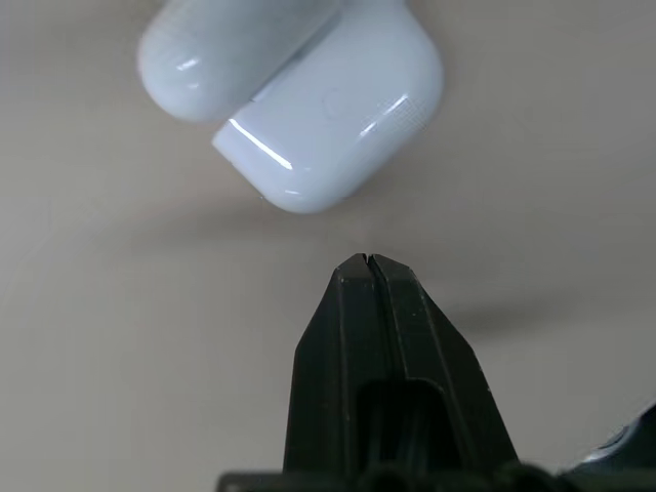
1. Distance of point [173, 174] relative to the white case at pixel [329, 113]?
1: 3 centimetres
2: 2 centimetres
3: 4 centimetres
3
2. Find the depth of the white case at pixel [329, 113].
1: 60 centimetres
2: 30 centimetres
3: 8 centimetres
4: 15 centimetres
3
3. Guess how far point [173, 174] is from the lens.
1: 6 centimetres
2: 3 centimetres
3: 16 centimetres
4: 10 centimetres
4
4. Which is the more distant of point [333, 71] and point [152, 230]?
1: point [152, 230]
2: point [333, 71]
1
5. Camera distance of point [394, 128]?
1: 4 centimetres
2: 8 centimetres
2
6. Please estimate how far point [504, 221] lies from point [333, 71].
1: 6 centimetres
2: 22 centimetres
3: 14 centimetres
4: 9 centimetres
1
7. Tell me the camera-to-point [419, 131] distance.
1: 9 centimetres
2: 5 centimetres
1
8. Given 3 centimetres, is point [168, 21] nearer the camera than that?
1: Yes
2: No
2
